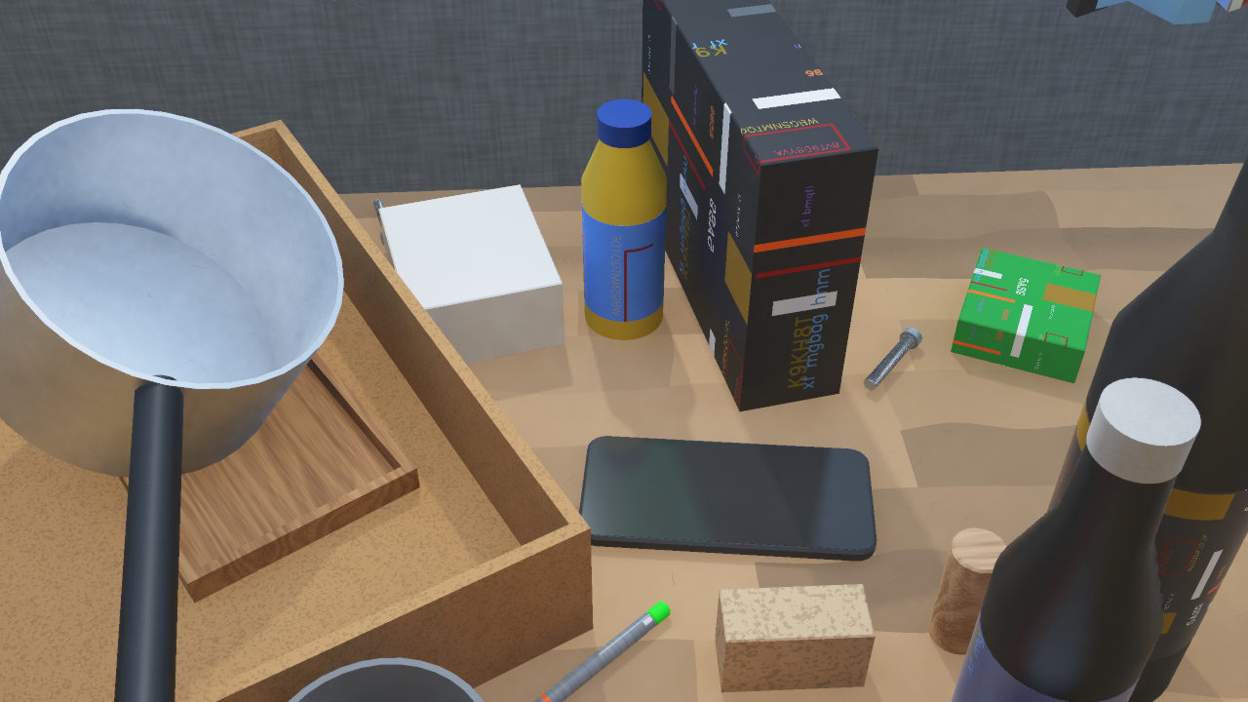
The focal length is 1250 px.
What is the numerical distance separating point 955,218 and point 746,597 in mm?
391

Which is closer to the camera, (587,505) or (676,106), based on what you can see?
(587,505)

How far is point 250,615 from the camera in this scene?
1.990 feet

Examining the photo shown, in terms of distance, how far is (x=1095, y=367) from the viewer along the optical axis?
0.744 meters

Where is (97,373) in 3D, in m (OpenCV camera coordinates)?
(-0.239, 0.010, 0.567)

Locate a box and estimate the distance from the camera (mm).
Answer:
[758,193], 615 mm

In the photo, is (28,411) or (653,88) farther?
(653,88)

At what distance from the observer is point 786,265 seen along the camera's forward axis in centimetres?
65.0

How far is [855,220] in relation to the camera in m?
0.641

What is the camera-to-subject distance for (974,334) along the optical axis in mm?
738

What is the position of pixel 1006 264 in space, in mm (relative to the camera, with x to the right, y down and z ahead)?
(237, -54, 774)

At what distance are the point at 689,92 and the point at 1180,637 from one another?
1.235 ft

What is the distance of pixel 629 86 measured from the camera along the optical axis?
1095mm

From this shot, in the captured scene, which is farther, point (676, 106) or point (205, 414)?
point (676, 106)

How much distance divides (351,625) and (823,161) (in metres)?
0.309

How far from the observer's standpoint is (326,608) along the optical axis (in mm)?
610

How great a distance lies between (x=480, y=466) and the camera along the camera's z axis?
65.4cm

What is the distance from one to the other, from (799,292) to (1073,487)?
0.270 metres

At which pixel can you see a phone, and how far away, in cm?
(728,498), 65.6 cm
